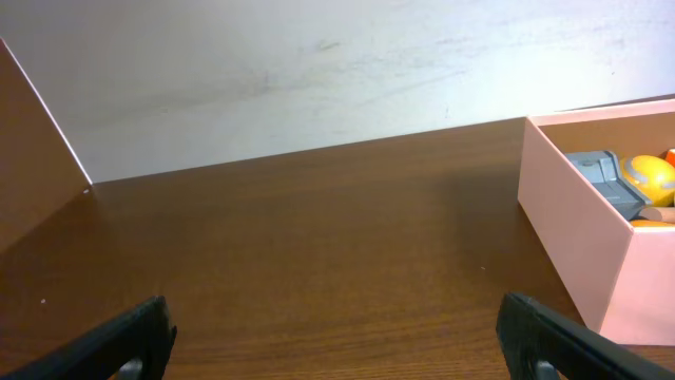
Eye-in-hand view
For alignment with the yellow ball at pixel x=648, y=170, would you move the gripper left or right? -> right
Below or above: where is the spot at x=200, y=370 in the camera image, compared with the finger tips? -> below
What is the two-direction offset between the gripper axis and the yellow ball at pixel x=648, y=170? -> right 283 millimetres / down 47 millimetres
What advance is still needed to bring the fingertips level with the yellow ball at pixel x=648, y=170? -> 216 millimetres
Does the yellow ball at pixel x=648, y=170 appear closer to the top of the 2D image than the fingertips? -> yes
